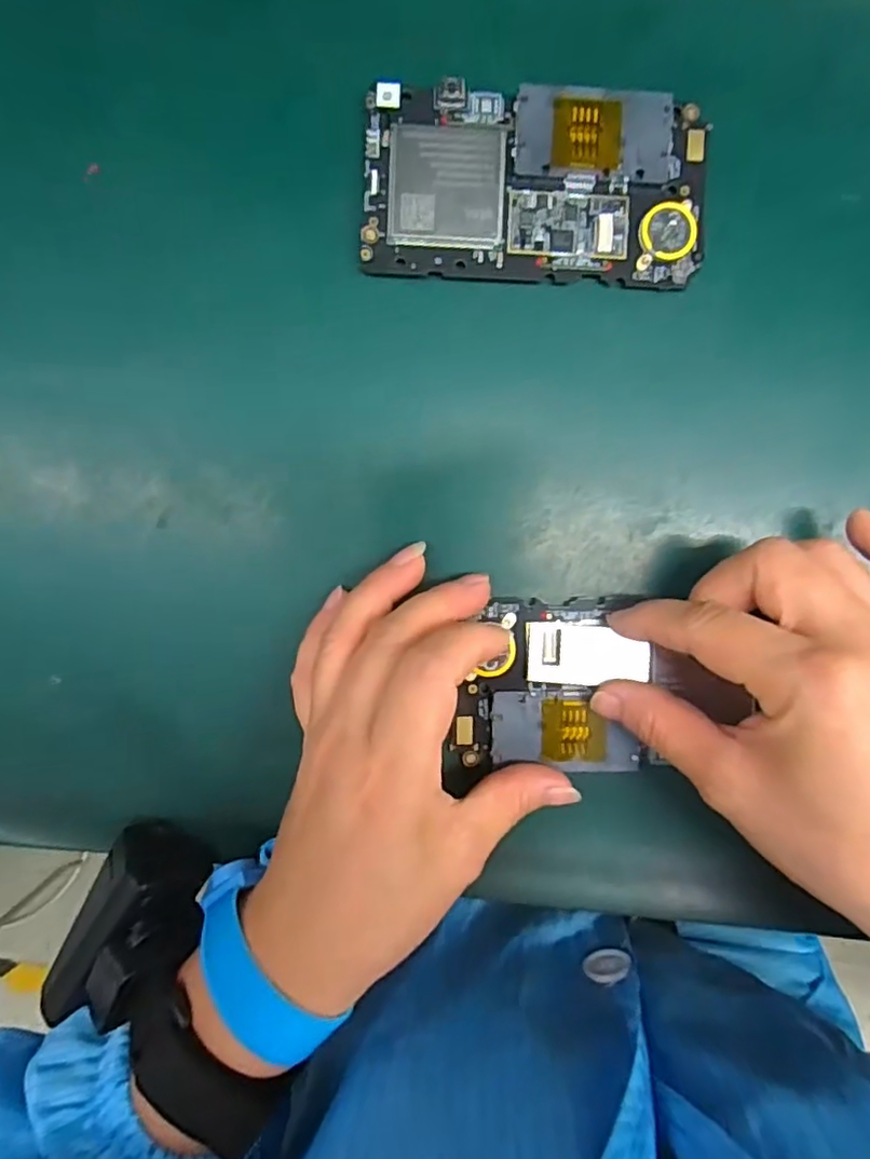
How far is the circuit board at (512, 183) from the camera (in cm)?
23.7
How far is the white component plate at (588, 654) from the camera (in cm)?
24.5
